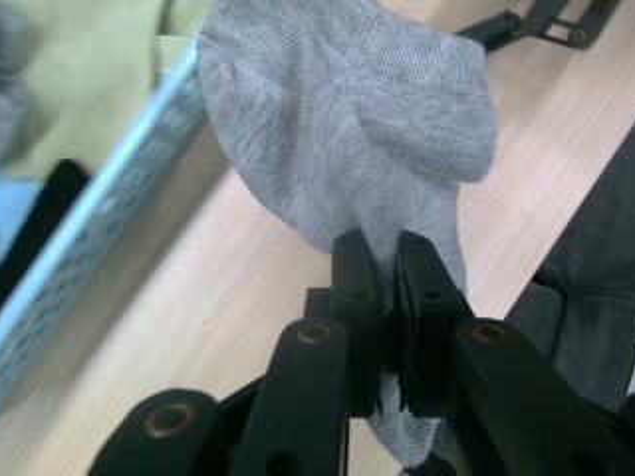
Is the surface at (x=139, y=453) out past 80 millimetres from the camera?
No.
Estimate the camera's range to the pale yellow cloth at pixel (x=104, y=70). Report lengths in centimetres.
Looks like 21.1 centimetres.
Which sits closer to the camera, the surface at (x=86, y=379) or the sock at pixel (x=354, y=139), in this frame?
It's the sock at pixel (x=354, y=139).
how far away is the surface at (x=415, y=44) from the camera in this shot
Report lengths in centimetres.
Depth: 9.8 centimetres.
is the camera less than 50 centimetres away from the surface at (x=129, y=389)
Yes.
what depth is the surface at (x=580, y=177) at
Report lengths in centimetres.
25.0 centimetres, roughly.
